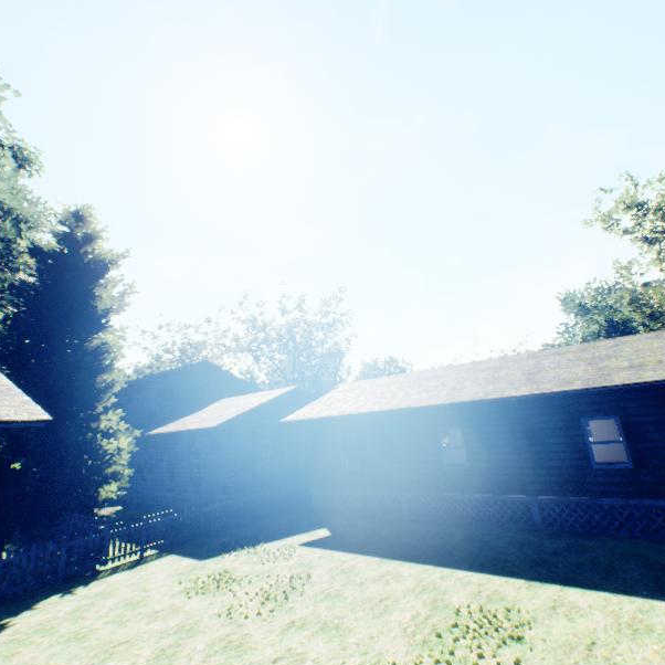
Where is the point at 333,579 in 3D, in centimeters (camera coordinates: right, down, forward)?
(2, 669, 966)

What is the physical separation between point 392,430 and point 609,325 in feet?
222

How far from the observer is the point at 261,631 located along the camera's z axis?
7.42m

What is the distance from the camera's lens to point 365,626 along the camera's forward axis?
7.27 meters

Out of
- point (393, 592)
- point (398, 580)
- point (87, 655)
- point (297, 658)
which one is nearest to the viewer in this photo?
point (297, 658)

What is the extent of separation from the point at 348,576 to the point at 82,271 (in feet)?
55.5

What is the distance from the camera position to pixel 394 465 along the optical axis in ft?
51.2

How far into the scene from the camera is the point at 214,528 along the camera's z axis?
633 inches

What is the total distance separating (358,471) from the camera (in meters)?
16.6

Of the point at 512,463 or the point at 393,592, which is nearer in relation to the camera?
the point at 393,592

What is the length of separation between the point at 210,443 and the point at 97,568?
303 inches

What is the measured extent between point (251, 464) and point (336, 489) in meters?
5.27

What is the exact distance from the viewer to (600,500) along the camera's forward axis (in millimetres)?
11308

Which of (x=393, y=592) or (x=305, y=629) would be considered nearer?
(x=305, y=629)

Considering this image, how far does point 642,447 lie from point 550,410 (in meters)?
2.56

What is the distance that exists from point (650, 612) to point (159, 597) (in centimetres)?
1114

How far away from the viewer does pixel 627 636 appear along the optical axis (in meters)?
6.29

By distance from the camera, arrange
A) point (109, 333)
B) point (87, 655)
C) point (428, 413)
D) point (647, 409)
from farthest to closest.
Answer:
point (109, 333) > point (428, 413) > point (647, 409) > point (87, 655)

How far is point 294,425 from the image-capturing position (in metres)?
22.9

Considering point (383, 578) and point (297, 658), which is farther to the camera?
point (383, 578)

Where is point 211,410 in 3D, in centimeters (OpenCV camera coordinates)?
(-784, 507, 2298)

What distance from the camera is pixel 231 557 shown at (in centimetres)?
1209

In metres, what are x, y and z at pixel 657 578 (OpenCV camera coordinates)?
(7.50, 5.67, 8.25)
